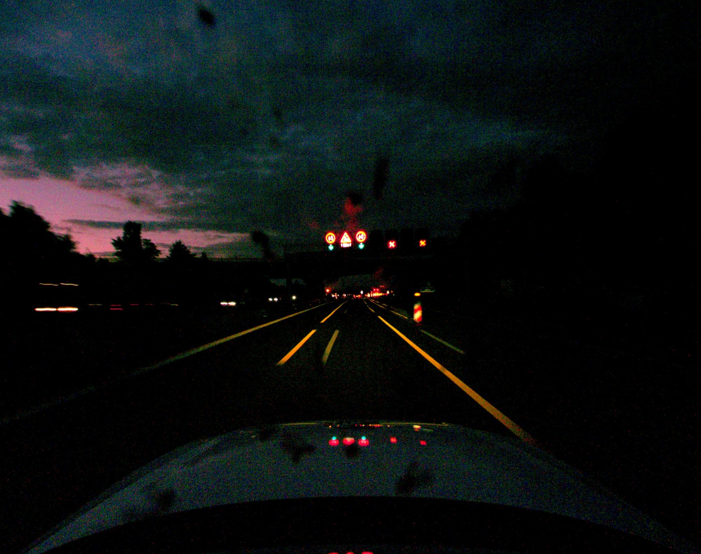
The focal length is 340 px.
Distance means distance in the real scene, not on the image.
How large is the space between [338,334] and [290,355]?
4.49 meters

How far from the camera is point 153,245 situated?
70.9 metres

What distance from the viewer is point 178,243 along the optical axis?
252ft

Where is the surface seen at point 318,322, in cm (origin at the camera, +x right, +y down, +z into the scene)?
(-173, 247, 1817)

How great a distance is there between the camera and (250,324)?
1722 centimetres

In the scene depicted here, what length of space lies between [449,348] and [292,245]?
33.4 metres

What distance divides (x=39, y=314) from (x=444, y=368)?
39542 mm

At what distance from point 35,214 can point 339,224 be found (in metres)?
40.0

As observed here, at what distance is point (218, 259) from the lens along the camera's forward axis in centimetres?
5837

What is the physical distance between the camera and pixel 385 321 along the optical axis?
1863 centimetres

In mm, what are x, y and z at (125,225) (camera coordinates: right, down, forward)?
(-47362, -10689, 70876)

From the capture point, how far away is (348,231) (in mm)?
40028

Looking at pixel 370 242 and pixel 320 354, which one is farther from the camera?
pixel 370 242

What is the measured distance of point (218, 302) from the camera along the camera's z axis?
69636mm

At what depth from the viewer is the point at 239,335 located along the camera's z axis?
12.8 m

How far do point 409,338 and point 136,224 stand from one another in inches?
3037

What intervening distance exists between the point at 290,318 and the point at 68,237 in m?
41.6

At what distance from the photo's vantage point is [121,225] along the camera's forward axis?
7019cm

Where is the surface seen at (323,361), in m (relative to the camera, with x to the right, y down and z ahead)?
(-0.61, 1.92, 7.60)
